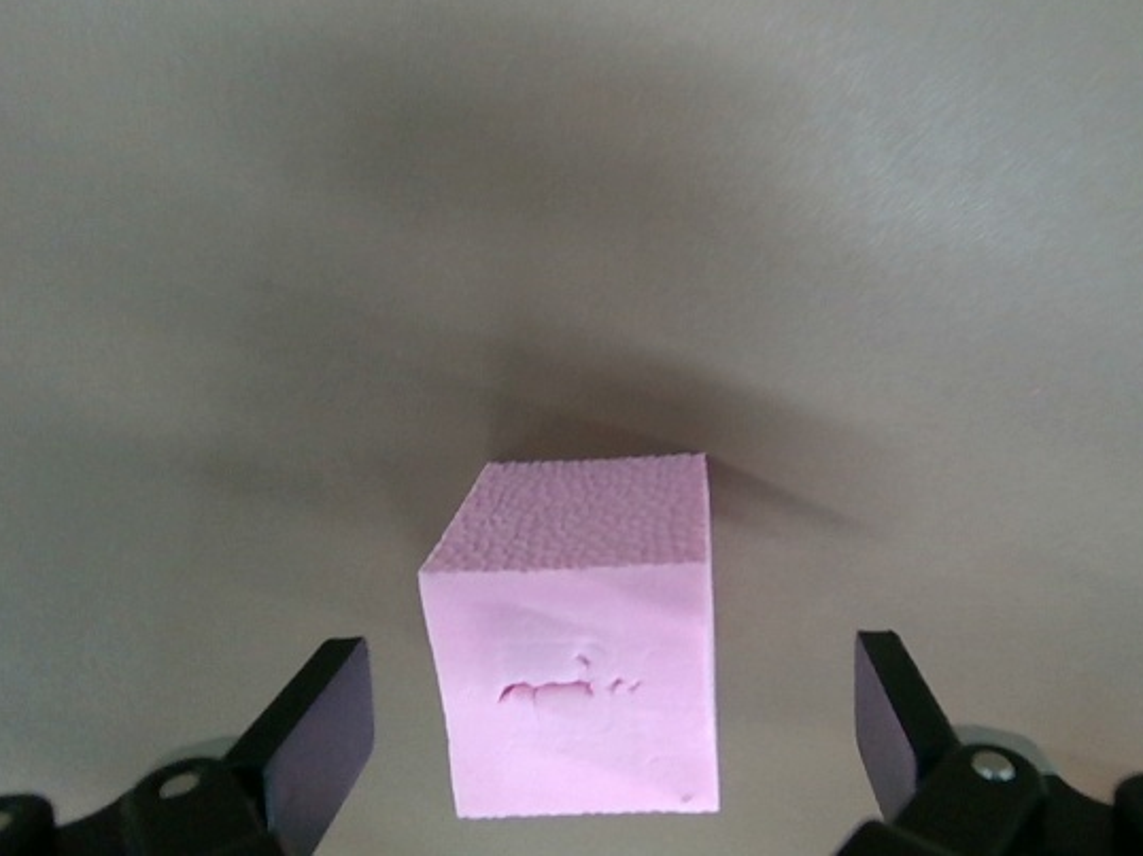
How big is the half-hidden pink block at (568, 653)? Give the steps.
Real size ~ 7.8 cm
Endpoints: (560, 462), (575, 813)
Size in pixels = sqrt((575 - 560)**2 + (813 - 462)**2) = 351 px
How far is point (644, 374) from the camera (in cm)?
21.3
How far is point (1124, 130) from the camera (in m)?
0.193
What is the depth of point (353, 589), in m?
0.232
